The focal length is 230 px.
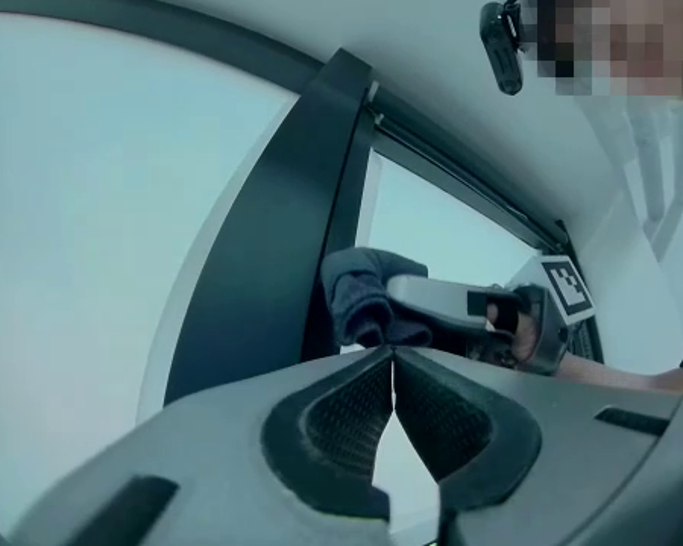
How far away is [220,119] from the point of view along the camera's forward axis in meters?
0.32

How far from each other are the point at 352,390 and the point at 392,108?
420mm

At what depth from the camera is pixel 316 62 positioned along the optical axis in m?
0.34

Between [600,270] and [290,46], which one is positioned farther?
[600,270]

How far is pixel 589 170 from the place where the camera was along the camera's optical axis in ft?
1.23

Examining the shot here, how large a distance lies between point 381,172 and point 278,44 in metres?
0.34

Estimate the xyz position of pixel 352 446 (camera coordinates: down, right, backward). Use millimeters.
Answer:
(70, 2, -84)

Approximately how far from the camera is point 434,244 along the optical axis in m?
0.46

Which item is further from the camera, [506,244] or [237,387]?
[506,244]

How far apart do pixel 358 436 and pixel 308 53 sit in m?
0.56

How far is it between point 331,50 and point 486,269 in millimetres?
618

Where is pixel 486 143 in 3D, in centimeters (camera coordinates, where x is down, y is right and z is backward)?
(-31.4, 34.7, -42.7)

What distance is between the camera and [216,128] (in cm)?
31.9

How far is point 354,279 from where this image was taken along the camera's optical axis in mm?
154

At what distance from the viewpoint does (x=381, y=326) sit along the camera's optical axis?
150 millimetres

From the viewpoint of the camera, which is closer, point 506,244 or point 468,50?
point 468,50

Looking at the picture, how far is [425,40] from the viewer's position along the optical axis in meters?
0.27

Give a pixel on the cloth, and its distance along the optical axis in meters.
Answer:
[360,291], 0.149 meters
